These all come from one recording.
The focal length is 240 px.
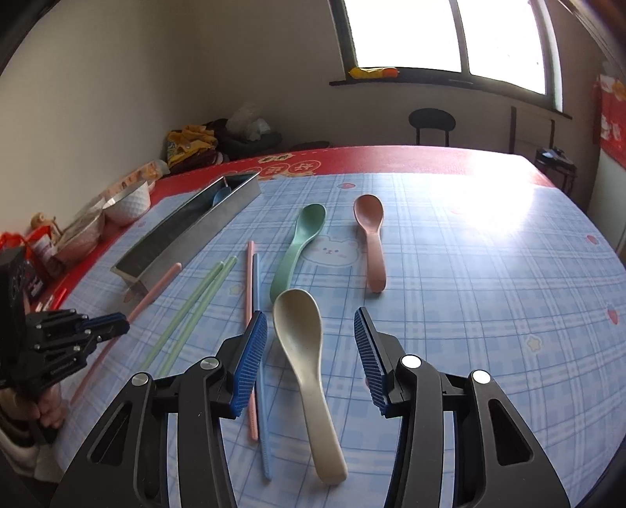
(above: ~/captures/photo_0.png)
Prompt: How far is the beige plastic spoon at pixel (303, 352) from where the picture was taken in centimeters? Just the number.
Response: 15.8

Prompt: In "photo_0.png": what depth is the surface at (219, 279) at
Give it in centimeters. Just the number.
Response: 25.0

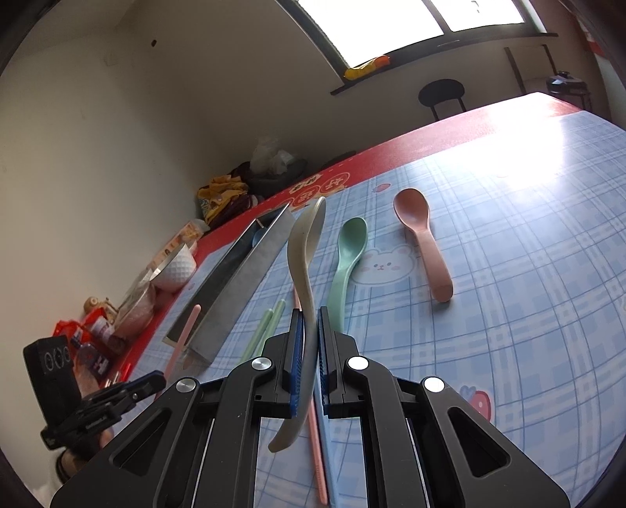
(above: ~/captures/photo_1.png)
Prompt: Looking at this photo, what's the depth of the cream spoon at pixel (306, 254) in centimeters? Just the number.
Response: 13.0

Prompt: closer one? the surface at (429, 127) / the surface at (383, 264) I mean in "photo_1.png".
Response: surface at (383, 264)

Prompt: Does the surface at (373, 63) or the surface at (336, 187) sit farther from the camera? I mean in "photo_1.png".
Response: surface at (373, 63)

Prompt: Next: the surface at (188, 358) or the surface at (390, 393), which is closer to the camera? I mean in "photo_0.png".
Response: surface at (390, 393)

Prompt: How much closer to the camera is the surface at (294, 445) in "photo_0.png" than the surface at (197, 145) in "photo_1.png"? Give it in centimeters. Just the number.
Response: 107.7

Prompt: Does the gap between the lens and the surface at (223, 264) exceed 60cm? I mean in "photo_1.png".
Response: no

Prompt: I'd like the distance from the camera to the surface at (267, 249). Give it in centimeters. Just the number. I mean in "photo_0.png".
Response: 28.4

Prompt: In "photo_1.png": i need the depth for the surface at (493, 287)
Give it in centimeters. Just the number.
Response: 12.9

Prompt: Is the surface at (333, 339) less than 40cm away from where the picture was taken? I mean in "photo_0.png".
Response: yes

